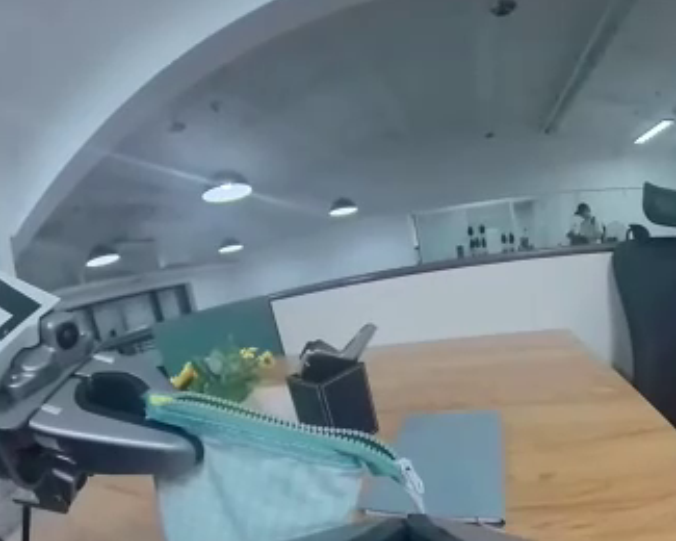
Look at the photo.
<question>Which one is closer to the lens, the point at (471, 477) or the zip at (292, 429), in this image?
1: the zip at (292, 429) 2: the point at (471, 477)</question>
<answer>1</answer>
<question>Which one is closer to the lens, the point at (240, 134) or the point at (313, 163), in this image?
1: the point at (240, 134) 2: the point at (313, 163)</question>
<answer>1</answer>
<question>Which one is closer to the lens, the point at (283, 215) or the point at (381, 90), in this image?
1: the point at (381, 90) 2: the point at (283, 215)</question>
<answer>1</answer>
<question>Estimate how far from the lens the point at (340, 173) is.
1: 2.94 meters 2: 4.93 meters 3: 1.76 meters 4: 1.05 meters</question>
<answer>2</answer>
